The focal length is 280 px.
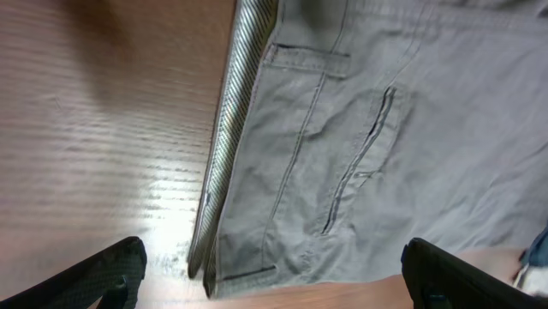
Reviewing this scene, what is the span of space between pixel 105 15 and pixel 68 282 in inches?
4.56

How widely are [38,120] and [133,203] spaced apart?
0.215 ft

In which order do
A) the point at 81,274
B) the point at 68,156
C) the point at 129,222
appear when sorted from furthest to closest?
1. the point at 129,222
2. the point at 68,156
3. the point at 81,274

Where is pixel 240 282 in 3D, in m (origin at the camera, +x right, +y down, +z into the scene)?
(-0.024, 0.087, 0.189)

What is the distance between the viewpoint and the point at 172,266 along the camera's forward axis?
203 millimetres

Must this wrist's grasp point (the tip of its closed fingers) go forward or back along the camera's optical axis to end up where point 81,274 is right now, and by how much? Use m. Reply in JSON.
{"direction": "back", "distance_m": 0.027}

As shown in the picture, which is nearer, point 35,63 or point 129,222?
point 35,63

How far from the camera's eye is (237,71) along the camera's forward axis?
0.529 feet

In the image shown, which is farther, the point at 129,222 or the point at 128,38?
the point at 129,222

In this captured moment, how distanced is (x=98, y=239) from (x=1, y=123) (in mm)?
81

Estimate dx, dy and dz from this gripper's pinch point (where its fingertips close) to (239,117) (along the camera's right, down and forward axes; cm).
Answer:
(-2.2, -5.7, 7.8)

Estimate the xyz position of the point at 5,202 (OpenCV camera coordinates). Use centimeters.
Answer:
(-13.9, 2.5, 14.2)

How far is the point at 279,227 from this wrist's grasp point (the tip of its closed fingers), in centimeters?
11.2

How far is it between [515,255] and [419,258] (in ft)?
1.91

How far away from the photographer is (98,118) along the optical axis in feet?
0.47

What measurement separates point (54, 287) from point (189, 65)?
0.12 meters

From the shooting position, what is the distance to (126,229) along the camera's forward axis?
176 millimetres

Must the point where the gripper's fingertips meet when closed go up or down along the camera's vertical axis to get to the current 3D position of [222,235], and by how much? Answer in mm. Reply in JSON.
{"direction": "down", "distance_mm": 19}

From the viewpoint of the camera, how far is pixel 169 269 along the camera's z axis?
20.3 centimetres

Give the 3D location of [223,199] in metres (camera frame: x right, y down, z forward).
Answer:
(-0.036, 0.031, 0.195)

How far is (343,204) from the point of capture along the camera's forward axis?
231 millimetres

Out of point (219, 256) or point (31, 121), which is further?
point (219, 256)

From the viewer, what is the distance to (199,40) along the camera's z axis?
0.480 ft

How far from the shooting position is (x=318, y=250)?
0.779ft

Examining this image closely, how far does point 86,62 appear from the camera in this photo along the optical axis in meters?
0.13

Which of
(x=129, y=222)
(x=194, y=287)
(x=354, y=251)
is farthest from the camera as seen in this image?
(x=354, y=251)

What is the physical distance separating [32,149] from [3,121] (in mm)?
17
